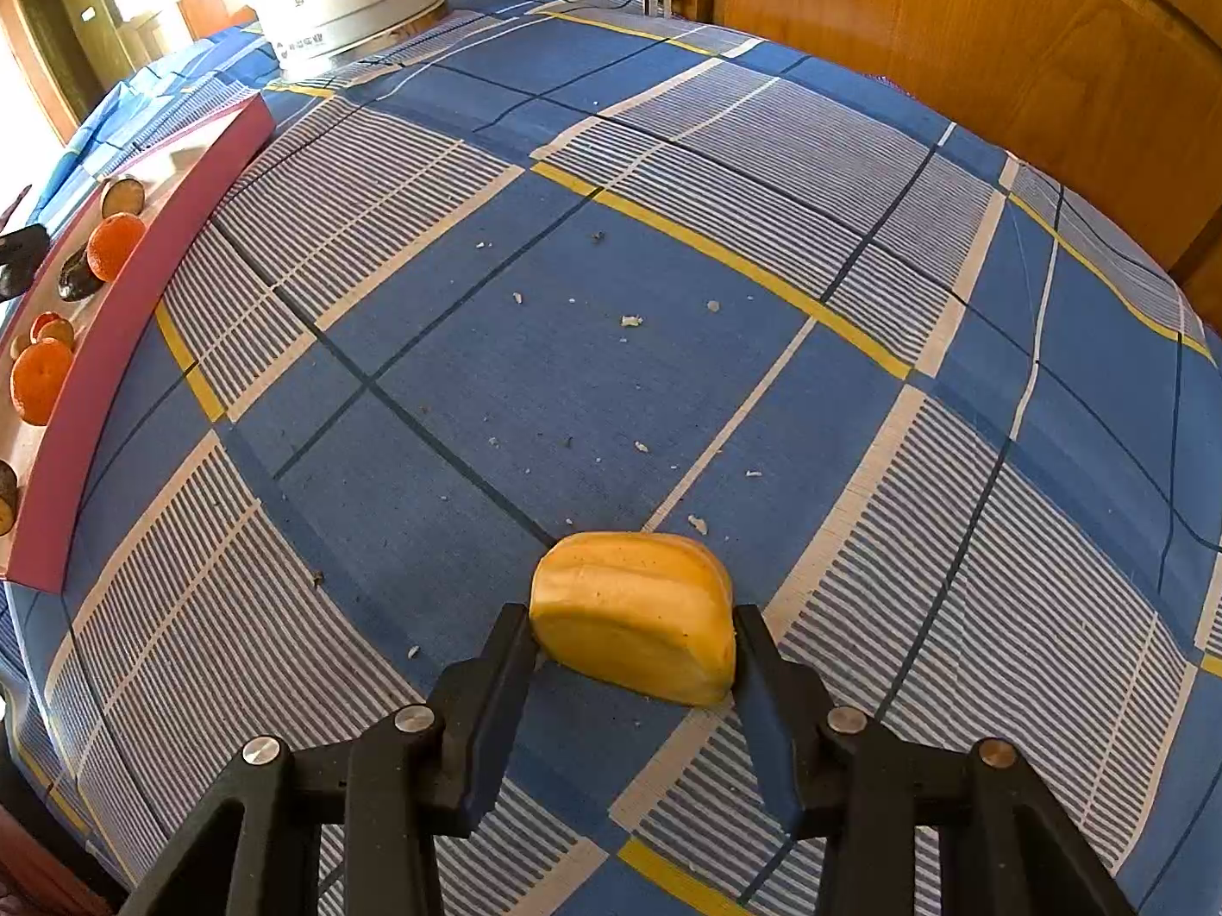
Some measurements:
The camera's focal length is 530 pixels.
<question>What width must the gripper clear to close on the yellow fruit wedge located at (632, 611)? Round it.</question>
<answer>4 centimetres</answer>
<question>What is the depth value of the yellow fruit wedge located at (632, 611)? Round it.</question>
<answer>10 centimetres</answer>
